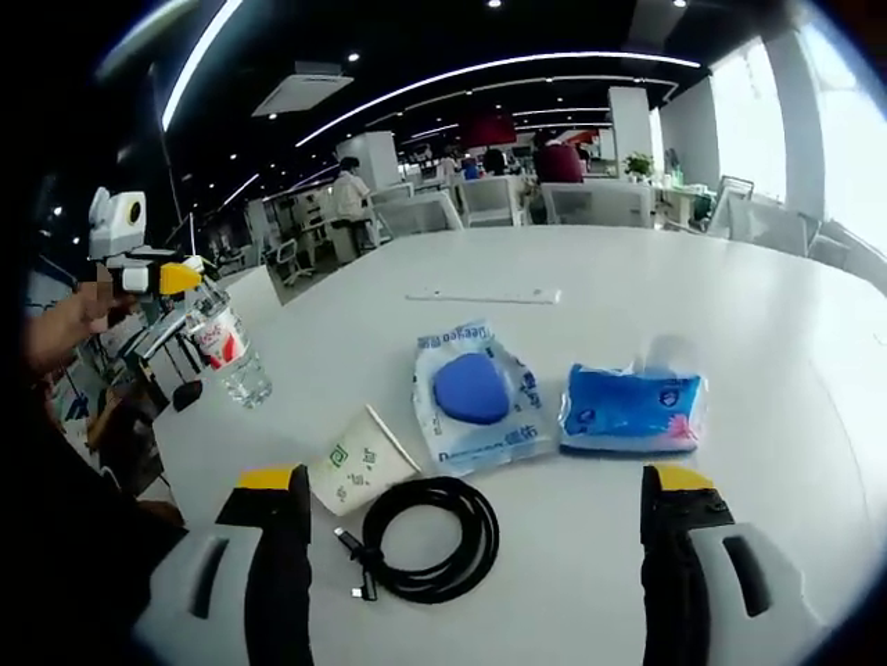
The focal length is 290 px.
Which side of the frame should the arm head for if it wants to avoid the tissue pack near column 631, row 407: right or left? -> left
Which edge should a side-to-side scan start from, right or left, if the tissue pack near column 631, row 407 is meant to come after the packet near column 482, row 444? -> left
